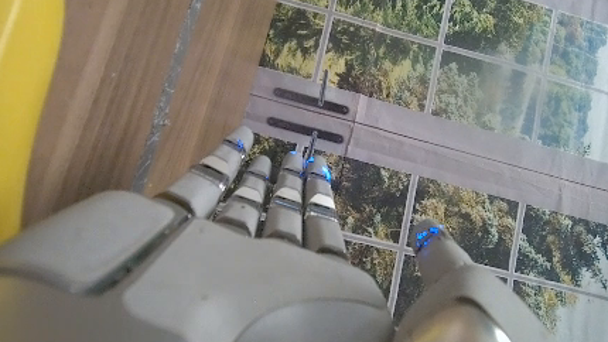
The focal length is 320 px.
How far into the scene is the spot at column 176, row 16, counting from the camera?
It's 0.225 m away.
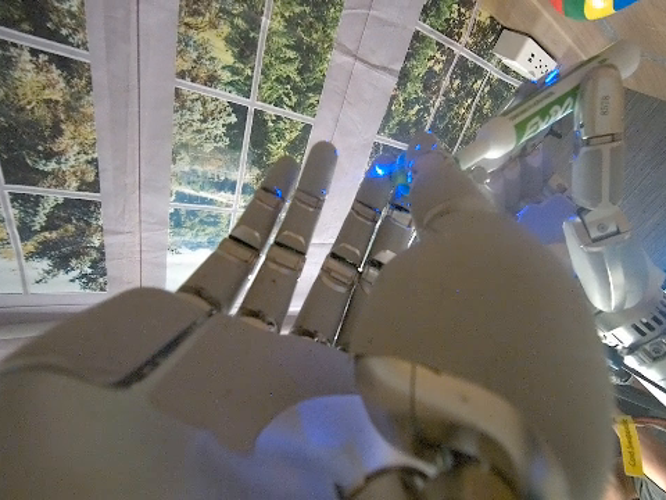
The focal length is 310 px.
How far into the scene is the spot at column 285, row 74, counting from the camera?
It's 0.525 m away.
